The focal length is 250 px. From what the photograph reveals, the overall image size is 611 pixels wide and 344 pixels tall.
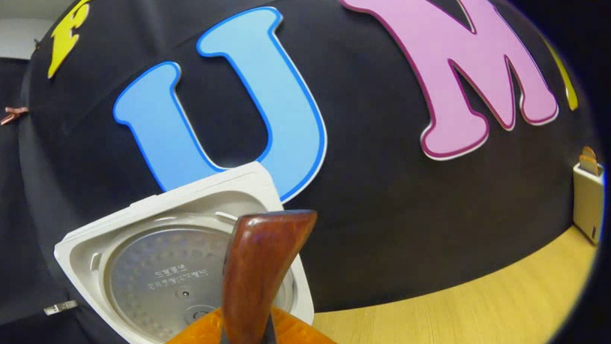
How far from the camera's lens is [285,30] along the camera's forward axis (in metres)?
0.275

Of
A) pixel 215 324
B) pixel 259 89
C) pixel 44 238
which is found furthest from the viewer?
pixel 44 238

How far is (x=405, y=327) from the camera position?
0.355 m

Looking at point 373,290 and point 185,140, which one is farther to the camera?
point 373,290

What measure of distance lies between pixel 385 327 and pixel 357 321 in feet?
0.241

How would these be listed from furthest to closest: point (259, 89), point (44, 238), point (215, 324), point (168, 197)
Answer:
point (44, 238), point (259, 89), point (168, 197), point (215, 324)

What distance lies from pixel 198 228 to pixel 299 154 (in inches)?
6.97

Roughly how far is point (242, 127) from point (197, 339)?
0.908ft

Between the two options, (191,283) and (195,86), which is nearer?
(191,283)

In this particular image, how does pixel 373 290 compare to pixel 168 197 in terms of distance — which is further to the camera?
pixel 373 290

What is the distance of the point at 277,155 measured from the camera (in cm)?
31.0

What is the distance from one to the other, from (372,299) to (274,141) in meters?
0.392

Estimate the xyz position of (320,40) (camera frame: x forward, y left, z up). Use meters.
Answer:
(0.275, -0.032, 0.196)

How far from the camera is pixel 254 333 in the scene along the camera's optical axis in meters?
0.079

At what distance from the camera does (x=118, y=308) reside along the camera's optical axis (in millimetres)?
148

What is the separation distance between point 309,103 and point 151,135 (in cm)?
23.6

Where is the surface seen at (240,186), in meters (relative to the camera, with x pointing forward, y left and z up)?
(0.169, 0.047, -0.012)

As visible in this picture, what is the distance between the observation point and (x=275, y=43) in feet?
0.907

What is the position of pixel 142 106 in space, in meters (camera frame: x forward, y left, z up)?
(0.297, 0.241, 0.126)

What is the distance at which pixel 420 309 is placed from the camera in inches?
15.46

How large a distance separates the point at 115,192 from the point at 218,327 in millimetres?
395

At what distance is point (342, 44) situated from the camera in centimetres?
27.5

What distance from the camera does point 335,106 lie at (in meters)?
0.296
